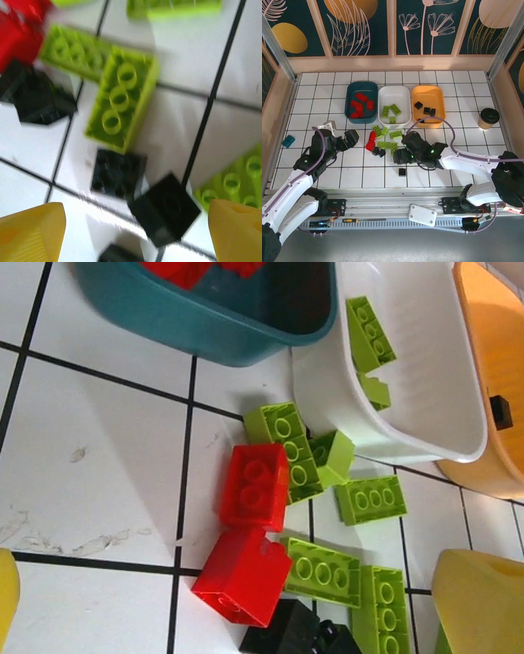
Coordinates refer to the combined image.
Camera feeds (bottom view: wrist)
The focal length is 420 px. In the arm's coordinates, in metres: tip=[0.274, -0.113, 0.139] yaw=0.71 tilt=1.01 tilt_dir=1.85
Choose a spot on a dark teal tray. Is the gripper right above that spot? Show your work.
Dark teal tray: at (199, 329)
Going straight down, the gripper lands at: (64, 584)
Offset right in the image ≈ 0.041 m
Offset up in the image ≈ 0.131 m
Image right, in the arm's axes = (cos(yaw), sin(yaw)) = (cos(0.71), sin(0.71)) = (0.758, 0.652)
Image up, in the arm's axes = (-sin(yaw), cos(yaw)) = (-0.652, 0.758)
Move = offset right * image right + offset up * image up = 0.041 * (0.758, 0.652) + 0.131 * (-0.652, 0.758) = (-0.054, 0.126) m
Goal = tip + move = (0.274, -0.113) + (-0.054, 0.126) = (0.220, 0.013) m
Length of the move = sqrt((-0.054)^2 + 0.126^2) = 0.137 m
Lined up (within 0.02 m)? 0.137 >= 0.02, so no
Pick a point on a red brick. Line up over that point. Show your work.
Red brick: at (254, 486)
Going straight down, the gripper lands at: (64, 584)
Offset right in the image ≈ 0.092 m
Offset up in the image ≈ 0.054 m
Image right, in the arm's axes = (cos(yaw), sin(yaw)) = (cos(0.71), sin(0.71)) = (0.758, 0.652)
Image up, in the arm's axes = (-sin(yaw), cos(yaw)) = (-0.652, 0.758)
Move = offset right * image right + offset up * image up = 0.092 * (0.758, 0.652) + 0.054 * (-0.652, 0.758) = (0.035, 0.101) m
Goal = tip + move = (0.274, -0.113) + (0.035, 0.101) = (0.309, -0.012) m
Length of the move = sqrt(0.035^2 + 0.101^2) = 0.107 m
Lined up to begin with (within 0.02 m)? 0.107 >= 0.02, so no
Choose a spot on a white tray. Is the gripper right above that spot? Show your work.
White tray: at (410, 286)
Going straight down, the gripper lands at: (64, 584)
Offset right in the image ≈ 0.286 m
Offset up in the image ≈ 0.282 m
Image right, in the arm's axes = (cos(yaw), sin(yaw)) = (cos(0.71), sin(0.71)) = (0.758, 0.652)
Image up, in the arm's axes = (-sin(yaw), cos(yaw)) = (-0.652, 0.758)
Move = offset right * image right + offset up * image up = 0.286 * (0.758, 0.652) + 0.282 * (-0.652, 0.758) = (0.033, 0.400) m
Goal = tip + move = (0.274, -0.113) + (0.033, 0.400) = (0.307, 0.287) m
Length of the move = sqrt(0.033^2 + 0.400^2) = 0.401 m
Lined up (within 0.02 m)? 0.401 >= 0.02, so no
